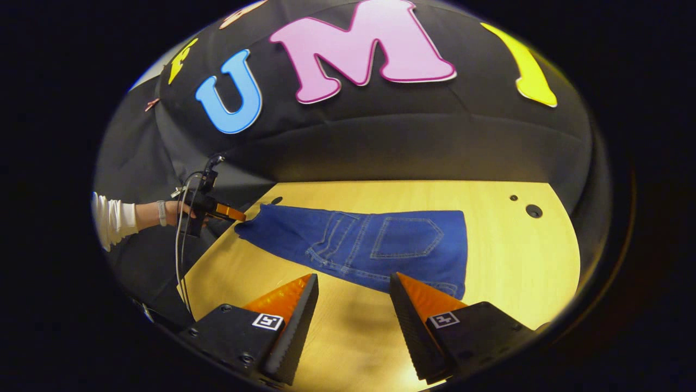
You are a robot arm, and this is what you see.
Quick check: how far is the surface at column 427, row 185 from the surface at column 273, row 152? Answer: Somewhere around 491 mm.
Which one's further back, the surface at column 238, row 173 or the surface at column 372, row 222? Answer: It would be the surface at column 238, row 173.
Determine the additional camera distance of the surface at column 323, row 193 over the surface at column 427, row 185. Answer: The surface at column 323, row 193 is 114 mm farther back.
From the camera's point of view, how much farther is the surface at column 391, row 197 than the surface at column 349, row 100? Answer: The surface at column 391, row 197 is 138 mm farther back.
Need depth of the surface at column 273, row 152 from the camera. Answer: Somewhere near 515 mm.
What distance is there between the surface at column 372, row 222 and the surface at column 323, row 193? Answer: About 242 mm, straight-line.
